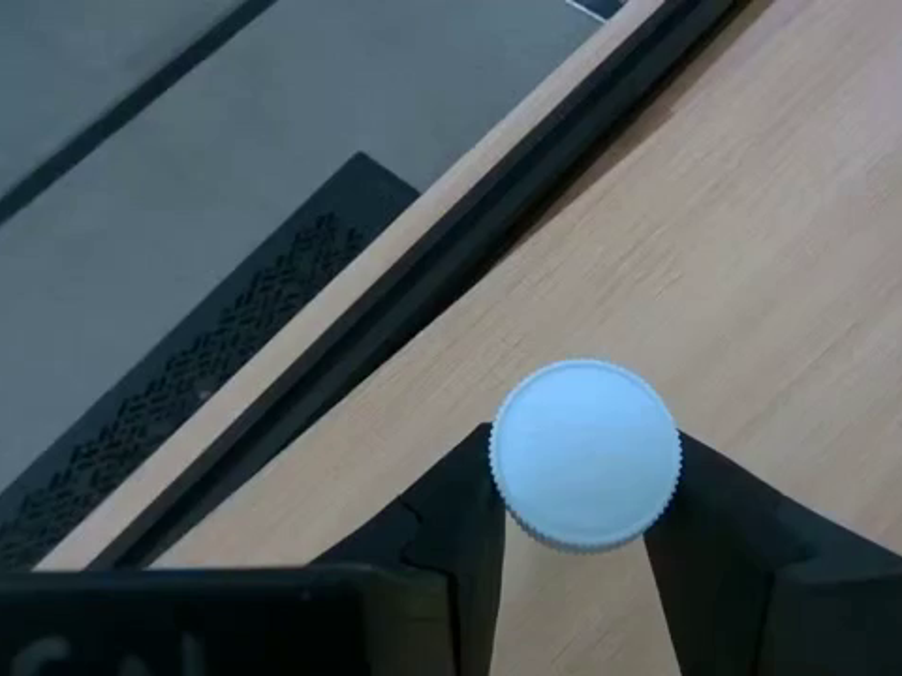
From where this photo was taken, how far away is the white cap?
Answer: 8.3 cm
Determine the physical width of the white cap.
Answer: 2.5 cm
